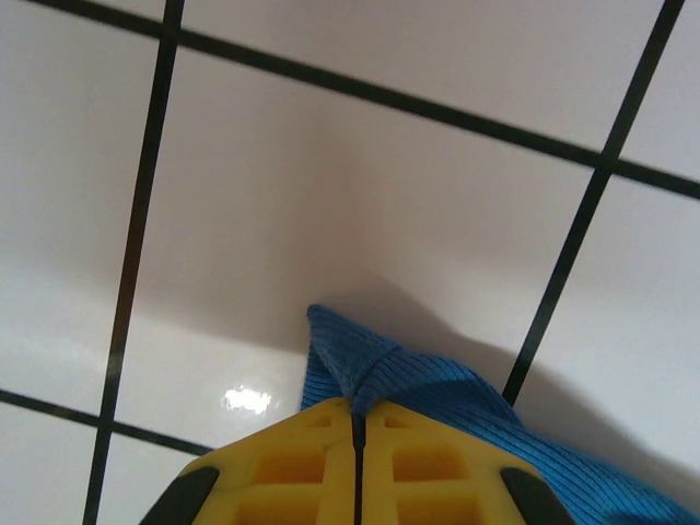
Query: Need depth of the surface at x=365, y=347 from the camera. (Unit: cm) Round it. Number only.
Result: 10
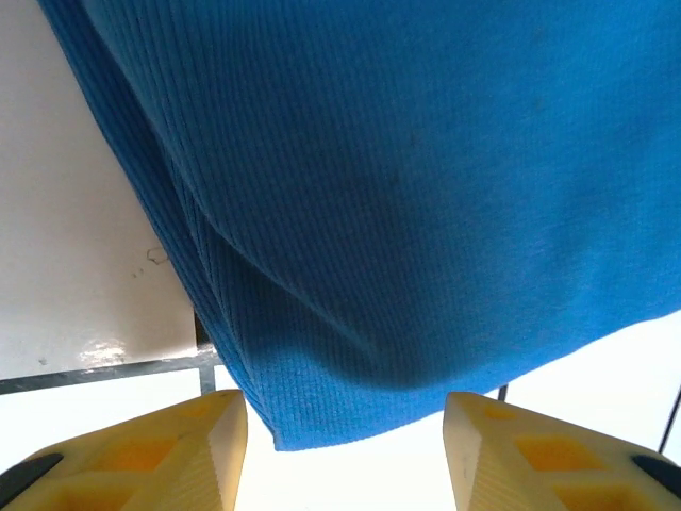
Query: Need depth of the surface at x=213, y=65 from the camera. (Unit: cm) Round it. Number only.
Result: 8
